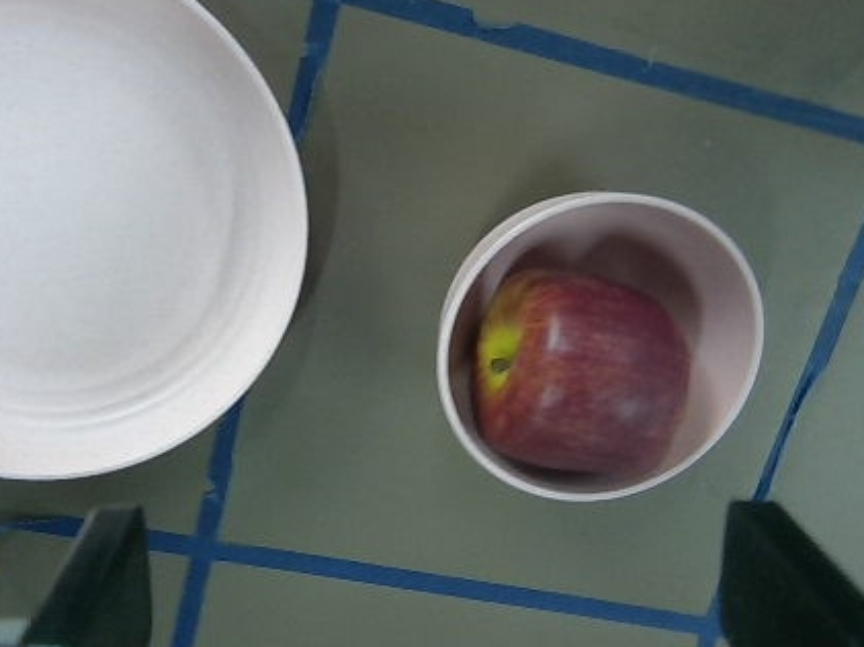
For a close-range photo scan at the same distance, which of the plate @ (15, 185) or the apple @ (580, 363) would take more shots to cover completely?
the plate
Pushing the plate @ (15, 185) from its right side in the image, would it travel toward the edge or the middle of the photo?
the edge
If both were equally far from the lens, would the plate @ (15, 185) block less of the view behind it than the apple @ (580, 363)?
no
